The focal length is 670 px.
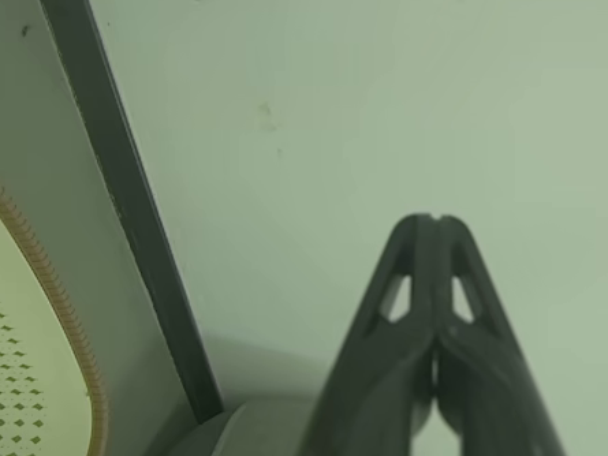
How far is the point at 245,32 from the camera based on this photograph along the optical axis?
24.63 inches

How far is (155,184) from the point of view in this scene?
0.74m

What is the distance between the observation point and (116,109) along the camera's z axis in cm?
71.1

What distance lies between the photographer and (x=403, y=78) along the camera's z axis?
574 mm

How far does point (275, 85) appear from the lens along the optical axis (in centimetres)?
62.9

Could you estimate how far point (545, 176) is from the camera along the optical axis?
558mm

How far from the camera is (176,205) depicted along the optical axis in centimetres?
74.4

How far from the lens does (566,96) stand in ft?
1.71

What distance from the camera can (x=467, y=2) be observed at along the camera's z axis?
525mm
